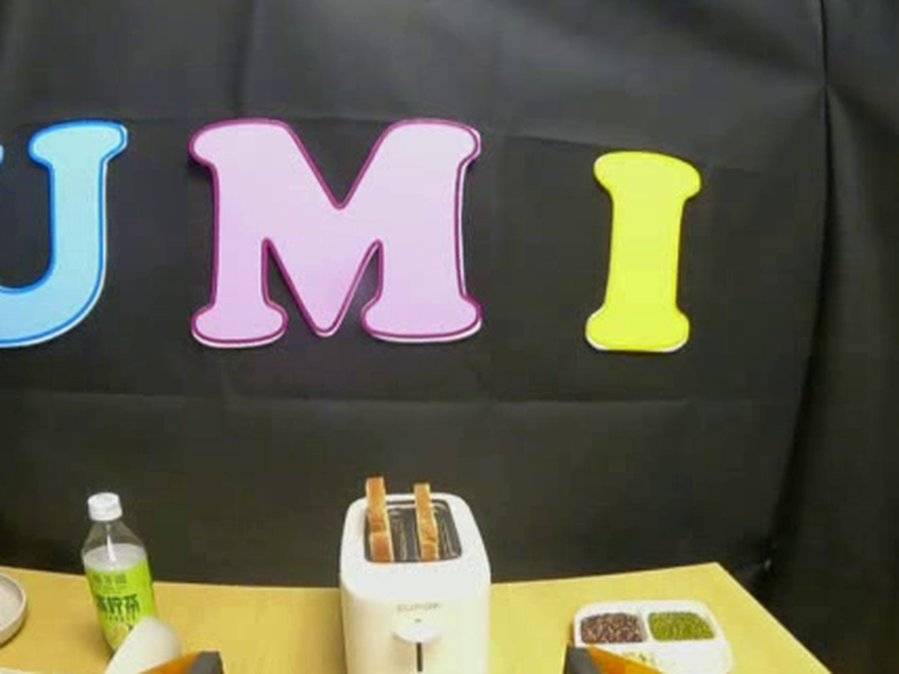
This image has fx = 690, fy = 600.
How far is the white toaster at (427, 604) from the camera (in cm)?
54.4
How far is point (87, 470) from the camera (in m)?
0.809
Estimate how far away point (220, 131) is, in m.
0.763
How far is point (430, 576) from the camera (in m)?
0.529
